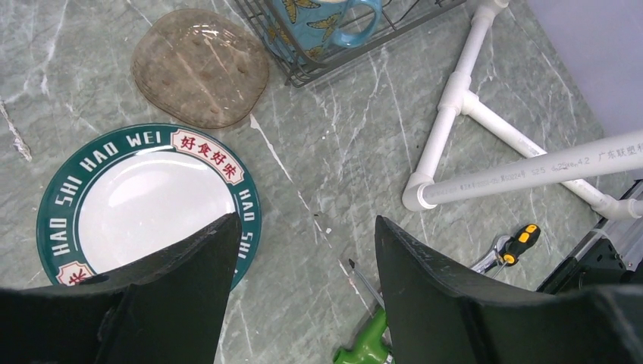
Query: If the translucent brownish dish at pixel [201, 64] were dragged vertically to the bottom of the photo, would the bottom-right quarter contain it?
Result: no
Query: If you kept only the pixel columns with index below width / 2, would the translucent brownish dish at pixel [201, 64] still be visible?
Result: yes
